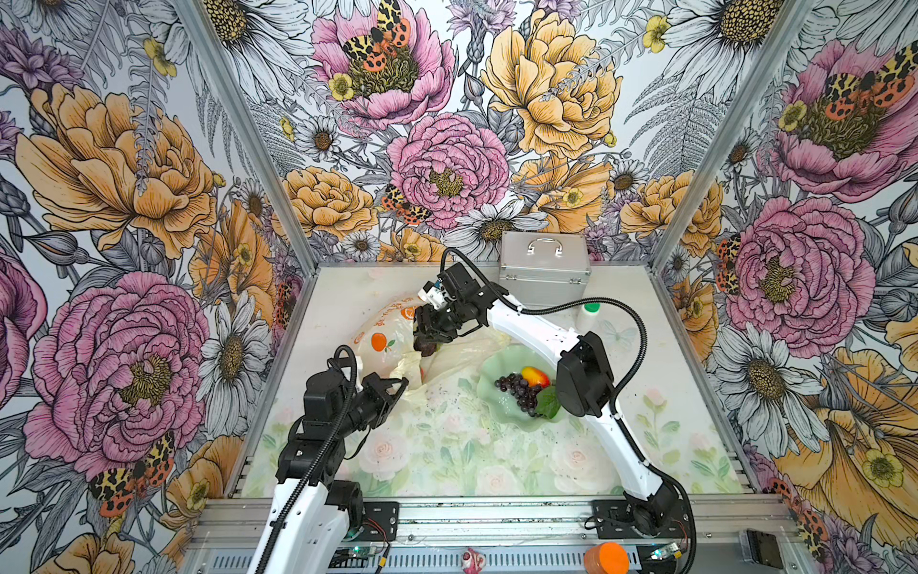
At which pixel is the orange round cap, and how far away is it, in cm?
(600, 558), 62.7 cm
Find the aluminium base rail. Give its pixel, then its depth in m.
(434, 534), 0.742 m
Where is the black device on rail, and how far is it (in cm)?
(758, 547), 70.5 cm
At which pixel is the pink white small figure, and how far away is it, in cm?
(473, 562), 66.7 cm
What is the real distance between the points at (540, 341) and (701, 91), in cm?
75.5
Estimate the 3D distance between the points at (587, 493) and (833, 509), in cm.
43.6
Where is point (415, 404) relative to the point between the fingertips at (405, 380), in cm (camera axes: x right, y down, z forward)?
2.4, 4.5, -2.0
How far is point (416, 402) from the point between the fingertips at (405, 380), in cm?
5.5
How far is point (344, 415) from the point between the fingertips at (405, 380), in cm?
16.5
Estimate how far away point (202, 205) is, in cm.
77.6
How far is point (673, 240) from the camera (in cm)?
118.6
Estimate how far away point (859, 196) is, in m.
0.634
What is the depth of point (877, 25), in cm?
60.7
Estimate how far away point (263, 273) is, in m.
1.008
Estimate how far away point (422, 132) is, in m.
0.948
